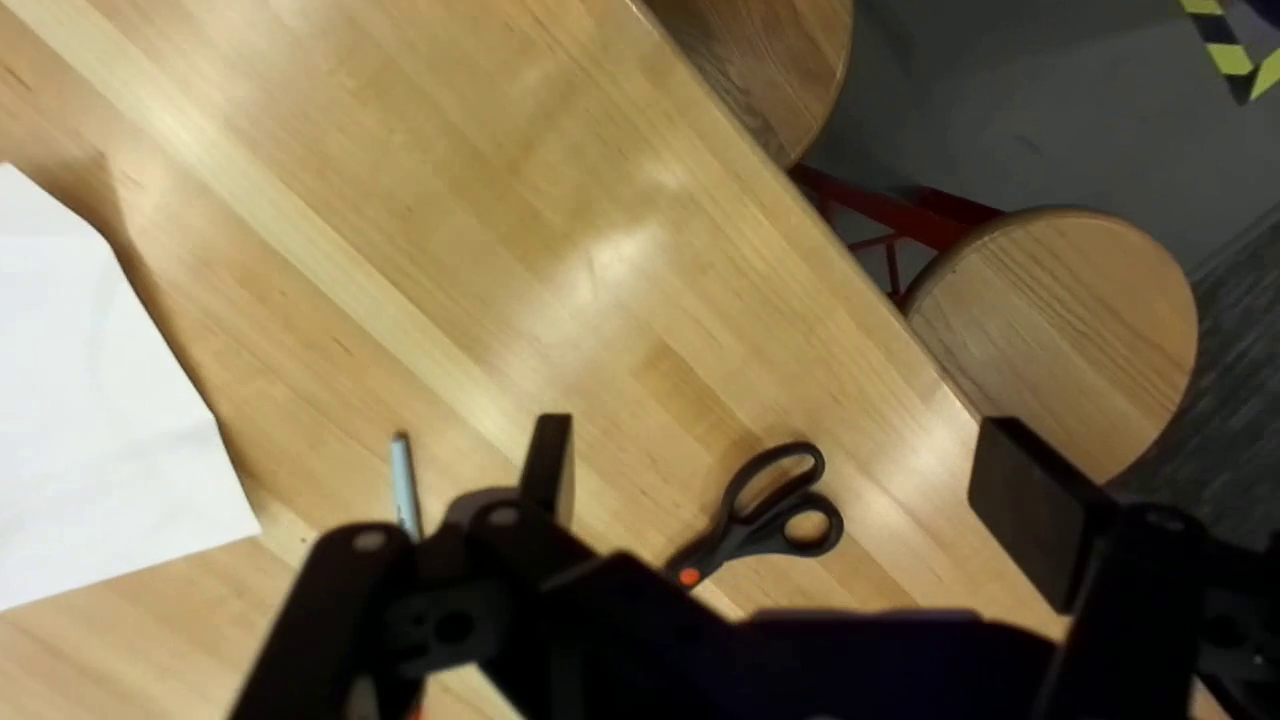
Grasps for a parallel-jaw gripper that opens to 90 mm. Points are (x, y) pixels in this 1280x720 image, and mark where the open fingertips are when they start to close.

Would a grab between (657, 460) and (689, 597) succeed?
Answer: No

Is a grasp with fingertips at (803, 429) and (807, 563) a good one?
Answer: Yes

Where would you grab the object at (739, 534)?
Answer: [[782, 434], [807, 562]]

